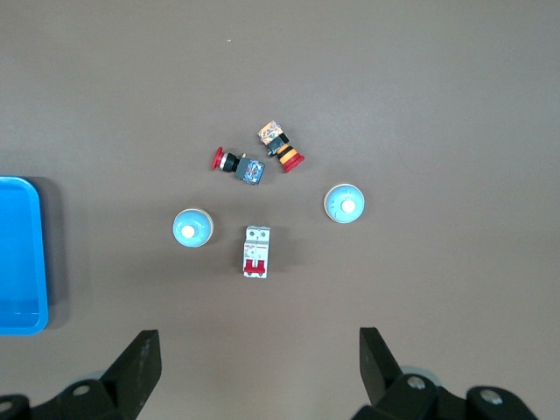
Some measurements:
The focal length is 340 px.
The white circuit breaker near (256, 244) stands 2.6 inches high.
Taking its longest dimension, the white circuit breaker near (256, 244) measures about 3.0 inches.
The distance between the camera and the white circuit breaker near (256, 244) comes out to 19.8 inches.
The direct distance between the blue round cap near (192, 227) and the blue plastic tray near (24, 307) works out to 13.4 inches.
